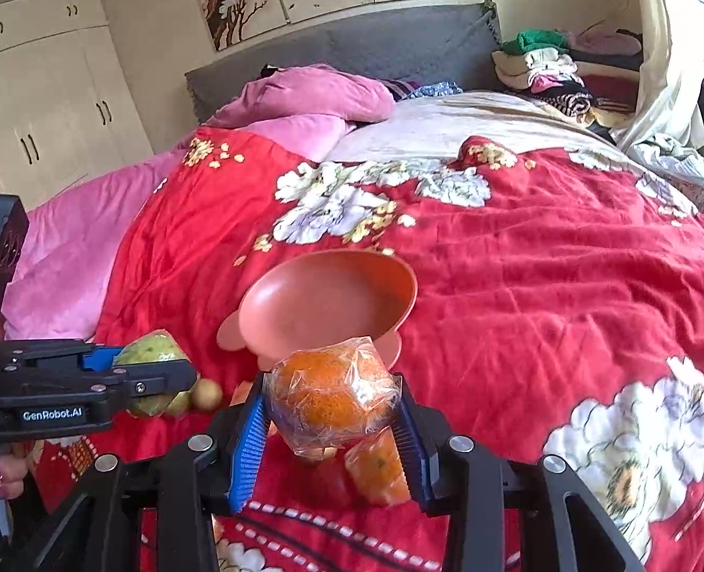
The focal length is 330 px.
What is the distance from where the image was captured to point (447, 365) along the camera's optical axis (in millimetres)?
200

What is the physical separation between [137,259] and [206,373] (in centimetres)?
25.0

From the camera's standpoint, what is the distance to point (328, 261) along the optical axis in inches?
12.32

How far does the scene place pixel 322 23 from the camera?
5.350 ft

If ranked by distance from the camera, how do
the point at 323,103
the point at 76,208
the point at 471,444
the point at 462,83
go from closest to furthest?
the point at 471,444
the point at 76,208
the point at 323,103
the point at 462,83

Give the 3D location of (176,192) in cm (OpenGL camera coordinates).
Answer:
(-26.1, 14.4, -42.4)

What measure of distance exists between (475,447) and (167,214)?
0.473 metres

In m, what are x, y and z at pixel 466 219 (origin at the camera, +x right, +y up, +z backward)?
(0.124, 0.072, -0.329)

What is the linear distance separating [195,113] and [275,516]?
2589 millimetres

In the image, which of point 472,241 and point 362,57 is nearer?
point 472,241

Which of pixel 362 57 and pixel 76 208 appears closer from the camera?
pixel 76 208

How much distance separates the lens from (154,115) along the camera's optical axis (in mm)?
2120

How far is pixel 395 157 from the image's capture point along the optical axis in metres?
0.643

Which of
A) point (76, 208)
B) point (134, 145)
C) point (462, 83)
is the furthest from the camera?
point (134, 145)

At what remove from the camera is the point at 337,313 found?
0.277 meters

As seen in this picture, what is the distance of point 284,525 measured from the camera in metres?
0.144

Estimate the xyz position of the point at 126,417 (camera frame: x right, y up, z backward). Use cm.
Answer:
(-19.4, -11.2, -21.4)

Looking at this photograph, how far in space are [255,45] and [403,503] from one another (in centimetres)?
246.6

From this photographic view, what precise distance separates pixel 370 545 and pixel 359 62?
2148 mm

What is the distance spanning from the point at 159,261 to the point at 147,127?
2.723 m

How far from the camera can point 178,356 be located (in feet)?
0.552

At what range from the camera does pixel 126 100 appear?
1937 millimetres

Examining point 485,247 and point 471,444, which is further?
point 485,247
